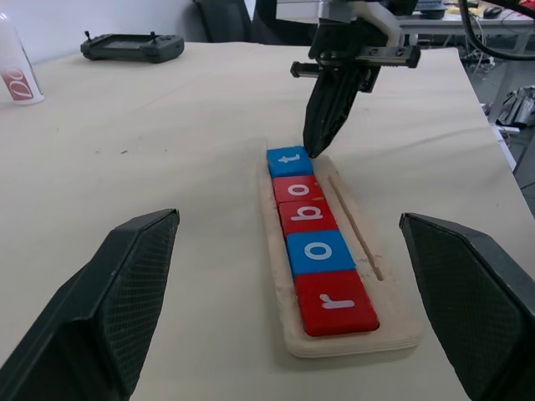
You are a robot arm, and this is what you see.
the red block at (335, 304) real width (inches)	1.3
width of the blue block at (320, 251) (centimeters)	3.3
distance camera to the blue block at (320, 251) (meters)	0.185
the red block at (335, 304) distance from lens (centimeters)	15.6
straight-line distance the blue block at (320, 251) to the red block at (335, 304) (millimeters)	36
